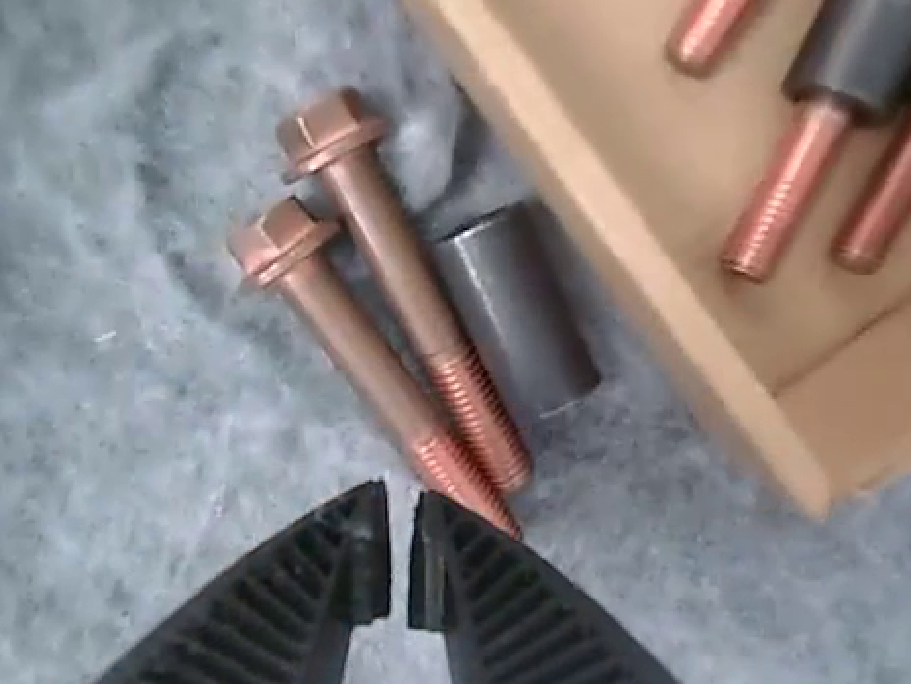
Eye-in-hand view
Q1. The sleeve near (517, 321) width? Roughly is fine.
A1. 2 centimetres

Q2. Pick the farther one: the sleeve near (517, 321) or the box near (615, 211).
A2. The sleeve

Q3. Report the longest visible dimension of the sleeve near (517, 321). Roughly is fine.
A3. 4 centimetres

